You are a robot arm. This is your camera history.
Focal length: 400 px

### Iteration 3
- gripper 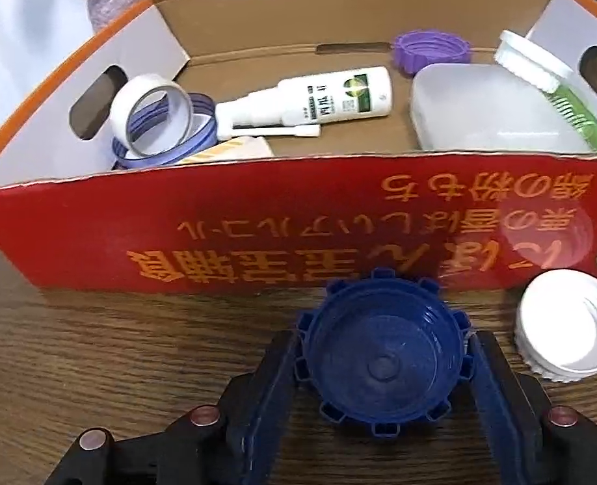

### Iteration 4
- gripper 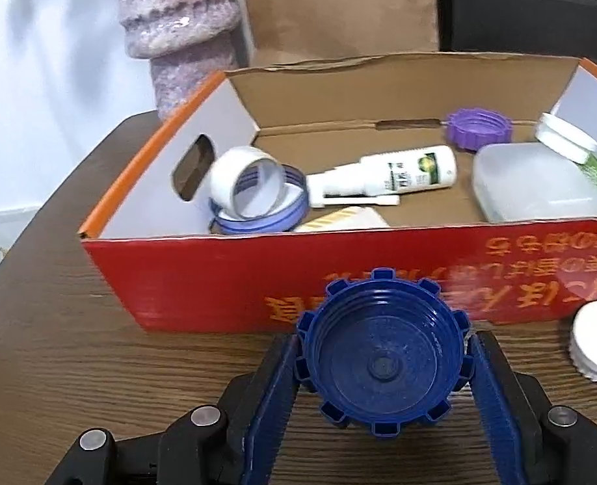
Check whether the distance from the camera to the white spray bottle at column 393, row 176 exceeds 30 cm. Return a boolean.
false
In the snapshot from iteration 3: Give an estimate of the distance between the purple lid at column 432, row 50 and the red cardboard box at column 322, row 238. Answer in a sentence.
I get 18.0 cm.
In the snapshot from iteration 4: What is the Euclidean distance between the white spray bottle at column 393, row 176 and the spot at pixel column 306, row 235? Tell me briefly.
Straight line: 12.1 cm.
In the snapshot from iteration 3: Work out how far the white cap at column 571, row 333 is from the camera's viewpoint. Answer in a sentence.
Its depth is about 10.5 cm.
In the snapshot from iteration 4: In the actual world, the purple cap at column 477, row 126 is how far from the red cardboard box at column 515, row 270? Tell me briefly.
17.5 cm
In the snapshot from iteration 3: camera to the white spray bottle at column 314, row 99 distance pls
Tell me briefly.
19.8 cm.
